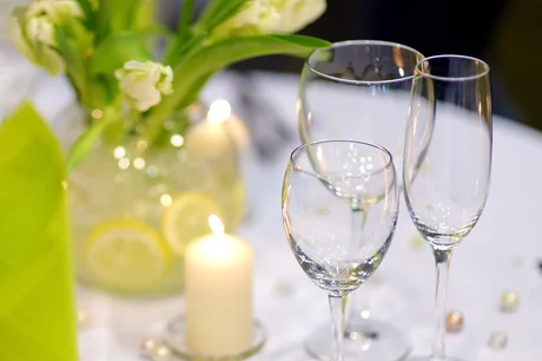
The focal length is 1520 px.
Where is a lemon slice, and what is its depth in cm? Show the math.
Position in the image: (126, 255)
Edges: (85, 247), (169, 263)
Size in pixels = sqrt((169 - 85)^2 + (263 - 247)^2) = 86 px
Actual size ≈ 6.3 cm
Distance = focal length * actual size / size in pixels = 1520 * 6.3 / 86 = 111.3 cm
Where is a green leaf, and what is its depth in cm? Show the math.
Position in the image: (222, 60)
Edges: (149, 115), (328, 41)
Size in pixels = sqrt((328 - 149)^2 + (115 - 41)^2) = 194 px
Actual size ≈ 13.7 cm
Distance = focal length * actual size / size in pixels = 1520 * 13.7 / 194 = 107.3 cm
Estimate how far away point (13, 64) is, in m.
1.312
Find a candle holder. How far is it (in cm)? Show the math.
Position in the image: (206, 359)
Edges: (164, 341), (260, 348)
Size in pixels = sqrt((260 - 164)^2 + (348 - 341)^2) = 96 px
Actual size ≈ 6.9 cm
Distance = focal length * actual size / size in pixels = 1520 * 6.9 / 96 = 109.2 cm
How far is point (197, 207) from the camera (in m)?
1.141
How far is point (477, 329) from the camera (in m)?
1.094
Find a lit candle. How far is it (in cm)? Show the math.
Position in the image: (218, 293)
Edges: (216, 216), (219, 355)
Size in pixels = sqrt((219 - 216)^2 + (355 - 216)^2) = 139 px
Actual size ≈ 9.7 cm
Distance = focal length * actual size / size in pixels = 1520 * 9.7 / 139 = 106.1 cm
